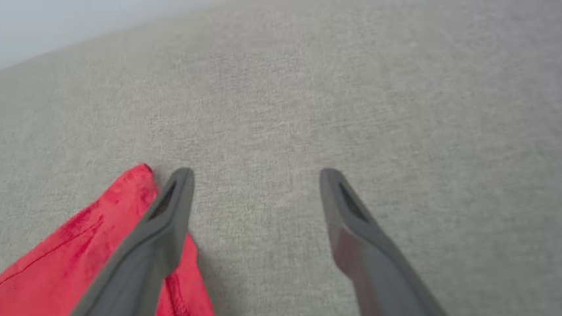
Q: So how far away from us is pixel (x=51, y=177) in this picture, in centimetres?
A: 23.1 cm
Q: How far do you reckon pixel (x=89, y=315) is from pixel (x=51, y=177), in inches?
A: 8.9 in
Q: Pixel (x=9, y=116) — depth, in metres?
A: 0.300 m
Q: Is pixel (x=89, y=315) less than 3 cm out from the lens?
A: No
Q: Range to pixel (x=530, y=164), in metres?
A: 0.169 m
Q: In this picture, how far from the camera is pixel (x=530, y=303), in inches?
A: 5.5 in
